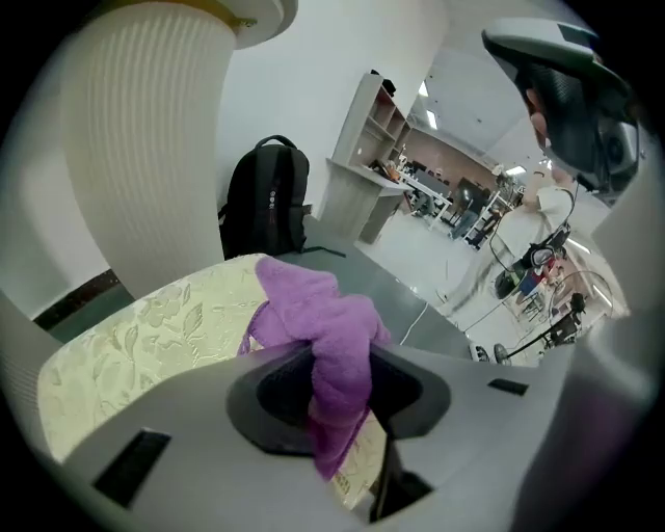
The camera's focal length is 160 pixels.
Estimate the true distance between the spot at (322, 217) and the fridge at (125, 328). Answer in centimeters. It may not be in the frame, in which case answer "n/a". n/a
Determine whether the spot at (208, 194) is positioned at a distance of less than 9.8 cm from the camera. Return a boolean. False
Where in the image can you see the black backpack? It may not be in the frame, in which case answer "n/a". (265, 196)
closer one? the spot at (447, 180) / the spot at (286, 277) spot at (286, 277)
